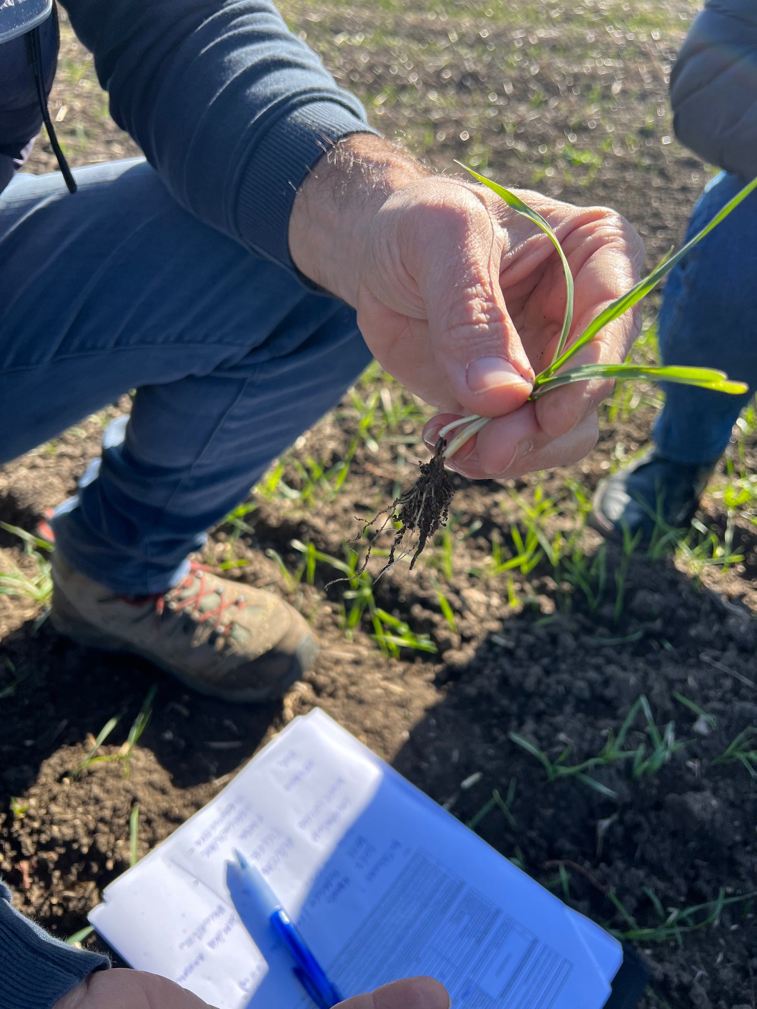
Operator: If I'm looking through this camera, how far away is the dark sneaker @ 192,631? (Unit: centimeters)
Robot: Maybe 98.2 cm.
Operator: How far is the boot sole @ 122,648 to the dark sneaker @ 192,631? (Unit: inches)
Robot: Close to 3.0 in.
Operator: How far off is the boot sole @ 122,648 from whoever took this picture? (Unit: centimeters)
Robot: It's roughly 100.4 cm from the lens.
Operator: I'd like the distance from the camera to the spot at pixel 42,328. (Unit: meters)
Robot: The camera is 0.842 m from the spot at pixel 42,328.
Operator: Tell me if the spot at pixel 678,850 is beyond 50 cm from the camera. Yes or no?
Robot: Yes.
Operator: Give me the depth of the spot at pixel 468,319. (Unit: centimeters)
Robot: Estimated at 67.7 cm.
